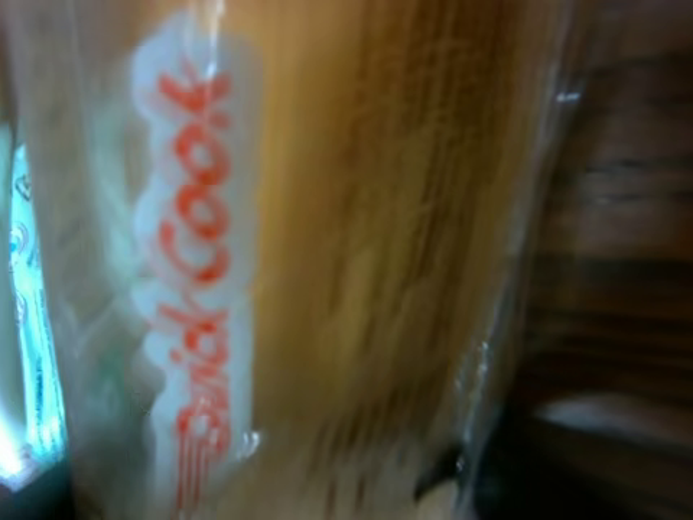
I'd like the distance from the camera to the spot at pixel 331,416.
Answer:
Estimated at 3.0 in.
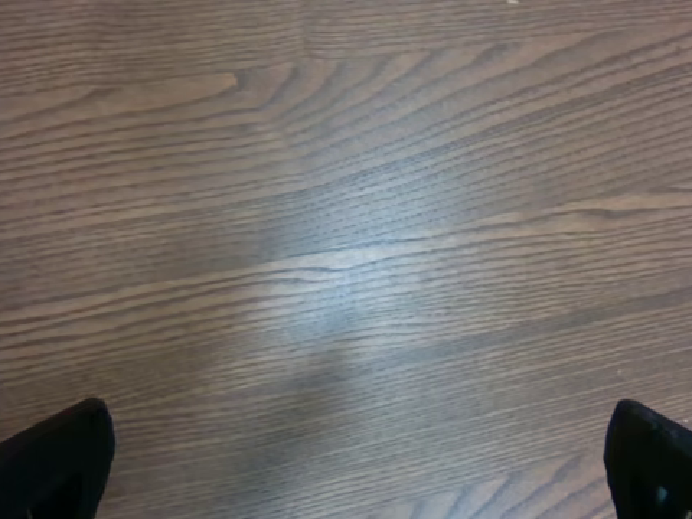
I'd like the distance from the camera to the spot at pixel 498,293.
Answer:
Estimated at 12.1 in.
